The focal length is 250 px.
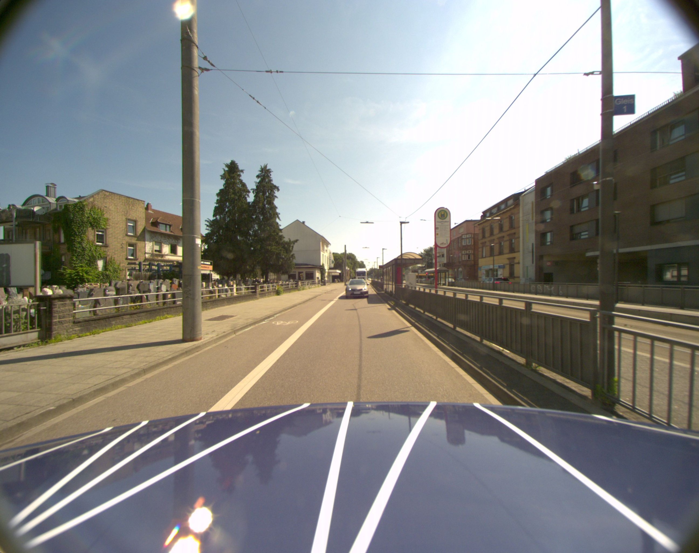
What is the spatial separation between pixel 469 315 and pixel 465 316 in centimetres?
19

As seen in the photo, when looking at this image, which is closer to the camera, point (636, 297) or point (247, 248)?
point (636, 297)

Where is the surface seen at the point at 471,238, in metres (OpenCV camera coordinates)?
(26.84, -8.93, 54.45)

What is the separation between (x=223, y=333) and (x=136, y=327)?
8.72 ft

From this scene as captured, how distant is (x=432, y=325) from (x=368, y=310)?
16.3 ft

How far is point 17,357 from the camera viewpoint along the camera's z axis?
472 centimetres

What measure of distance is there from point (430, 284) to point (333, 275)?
122 feet

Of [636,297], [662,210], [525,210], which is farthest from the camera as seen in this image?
[525,210]

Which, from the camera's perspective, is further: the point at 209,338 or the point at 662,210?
the point at 662,210

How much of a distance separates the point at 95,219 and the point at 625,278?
5904 centimetres

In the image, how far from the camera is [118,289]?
42.3 ft

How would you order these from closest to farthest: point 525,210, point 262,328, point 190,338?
point 190,338 → point 262,328 → point 525,210

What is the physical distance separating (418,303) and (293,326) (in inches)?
192

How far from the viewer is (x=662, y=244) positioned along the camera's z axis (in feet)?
61.4

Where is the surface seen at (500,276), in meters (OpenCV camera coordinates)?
(25.30, -0.41, 41.44)

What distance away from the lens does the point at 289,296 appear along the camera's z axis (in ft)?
64.3

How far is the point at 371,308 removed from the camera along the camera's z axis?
12.8 meters

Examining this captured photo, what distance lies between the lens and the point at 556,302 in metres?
13.9

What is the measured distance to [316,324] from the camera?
8.84 m

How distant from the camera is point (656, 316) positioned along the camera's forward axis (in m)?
9.06

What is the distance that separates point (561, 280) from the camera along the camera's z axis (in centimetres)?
3200

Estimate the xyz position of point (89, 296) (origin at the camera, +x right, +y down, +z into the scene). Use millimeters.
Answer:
(-10809, 713, 10152)

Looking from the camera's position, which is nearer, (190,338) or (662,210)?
(190,338)
